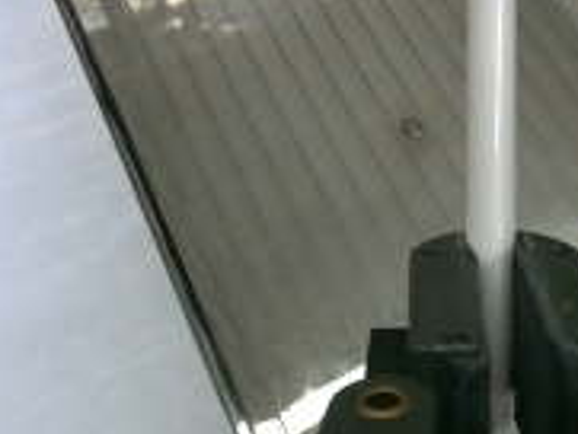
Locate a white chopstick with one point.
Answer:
[486, 100]

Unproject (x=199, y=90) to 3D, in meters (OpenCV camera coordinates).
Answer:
(-0.028, -0.042, 0.243)

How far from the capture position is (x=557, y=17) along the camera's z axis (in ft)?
0.77

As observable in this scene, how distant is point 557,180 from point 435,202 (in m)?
0.04

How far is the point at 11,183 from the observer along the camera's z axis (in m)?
0.24

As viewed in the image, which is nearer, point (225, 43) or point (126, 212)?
point (126, 212)

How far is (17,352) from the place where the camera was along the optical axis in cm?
21.4

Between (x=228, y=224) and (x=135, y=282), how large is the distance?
0.104 ft

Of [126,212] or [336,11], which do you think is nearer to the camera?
[126,212]

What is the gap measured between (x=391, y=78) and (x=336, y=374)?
10.3 centimetres

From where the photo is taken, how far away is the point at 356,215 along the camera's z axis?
21.5cm

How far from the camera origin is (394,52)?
0.24 m

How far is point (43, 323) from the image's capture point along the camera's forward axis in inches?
8.52

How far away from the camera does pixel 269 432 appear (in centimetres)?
19.0

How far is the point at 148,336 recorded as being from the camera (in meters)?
0.21

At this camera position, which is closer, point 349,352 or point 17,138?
point 349,352

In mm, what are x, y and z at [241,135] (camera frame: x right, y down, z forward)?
(-14, -26, 234)

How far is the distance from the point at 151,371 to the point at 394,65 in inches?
4.95
